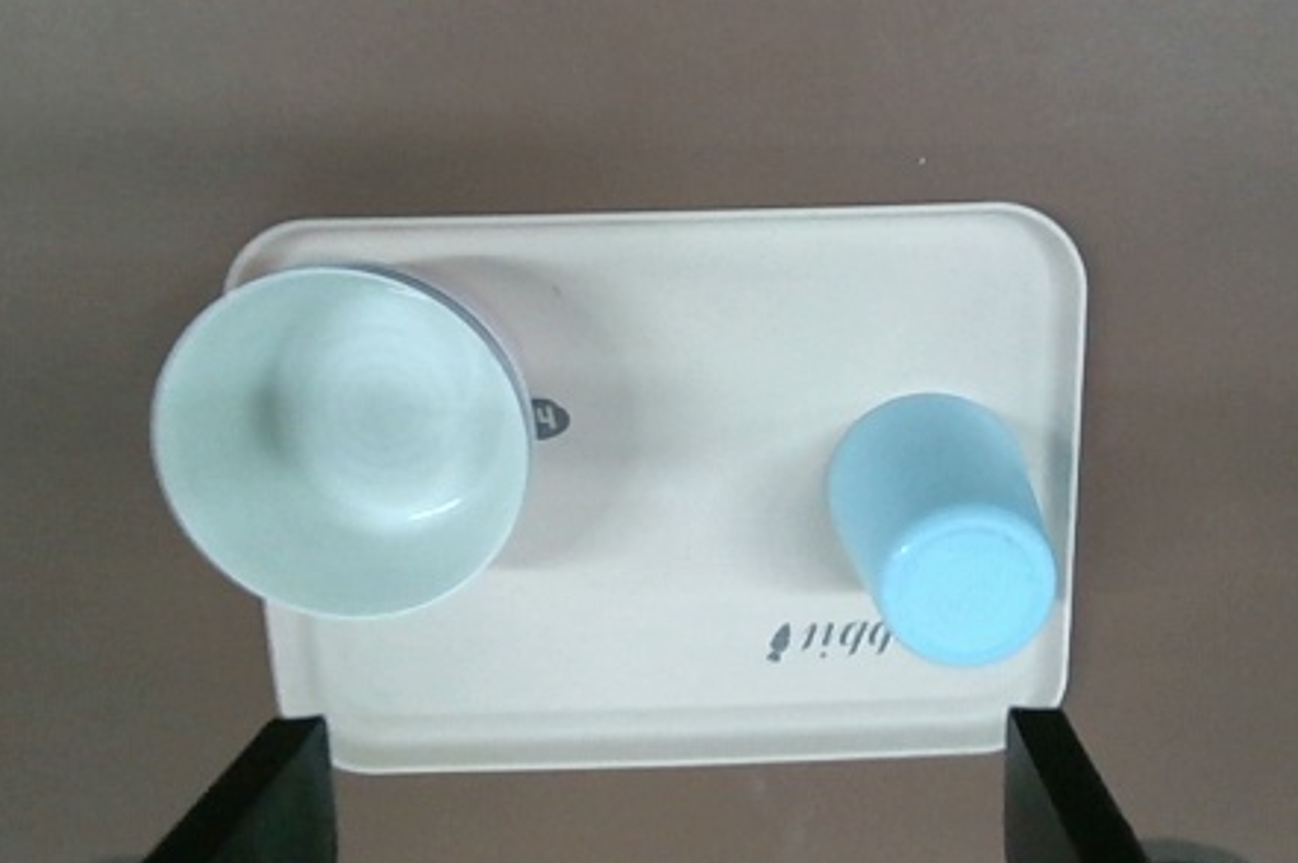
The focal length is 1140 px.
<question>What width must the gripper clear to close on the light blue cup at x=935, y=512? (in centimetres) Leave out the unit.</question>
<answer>6.1</answer>
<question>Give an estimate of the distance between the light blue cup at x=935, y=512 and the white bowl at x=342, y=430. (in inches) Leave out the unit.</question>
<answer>8.2</answer>
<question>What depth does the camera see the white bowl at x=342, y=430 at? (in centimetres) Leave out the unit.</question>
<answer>40.1</answer>
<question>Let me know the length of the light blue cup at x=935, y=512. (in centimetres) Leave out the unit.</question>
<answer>9.8</answer>
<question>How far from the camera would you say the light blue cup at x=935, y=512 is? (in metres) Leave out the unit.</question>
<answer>0.346</answer>
